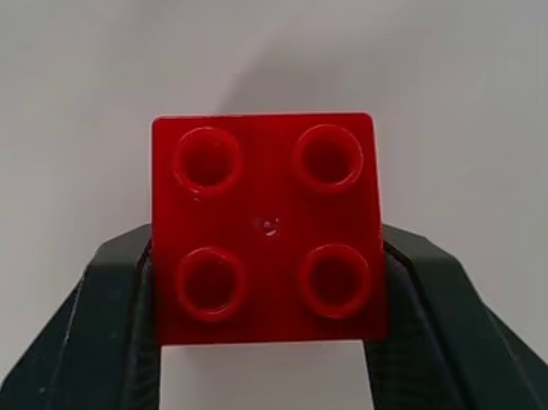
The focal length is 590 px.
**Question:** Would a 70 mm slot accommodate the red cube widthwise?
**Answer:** Yes.

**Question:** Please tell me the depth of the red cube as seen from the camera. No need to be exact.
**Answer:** About 80 mm.

